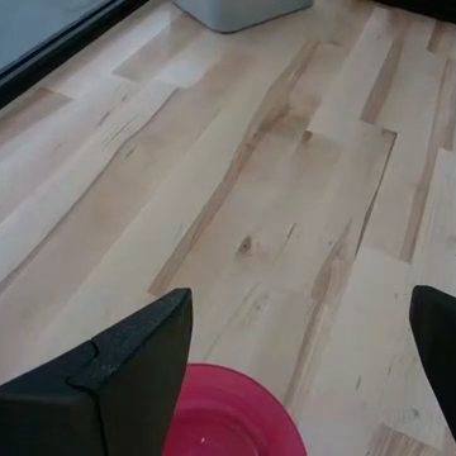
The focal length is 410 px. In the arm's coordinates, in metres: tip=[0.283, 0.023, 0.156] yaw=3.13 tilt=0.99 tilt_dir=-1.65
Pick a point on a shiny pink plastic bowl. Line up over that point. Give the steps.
Shiny pink plastic bowl: pixel (232, 422)
Going straight down, the gripper lands at: (259, 423)
Gap right in the picture ~ -0.015 m
Gap up in the picture ~ 0.005 m
Picture right, in the arm's axes = (cos(yaw), sin(yaw)) = (cos(3.13), sin(3.13)) = (-1.000, 0.012)
Picture up, in the arm's axes = (-sin(yaw), cos(yaw)) = (-0.012, -1.000)
Move = gap right * picture right + gap up * picture up = -0.015 * (-1.000, 0.012) + 0.005 * (-0.012, -1.000) = (0.015, -0.005) m
Target = tip + move = (0.283, 0.023) + (0.015, -0.005) = (0.298, 0.018) m
Distance to move = sqrt(0.015**2 + (-0.005)**2) = 0.016 m
Already lined up (within 0.02 m)? 0.016 < 0.02, so yes
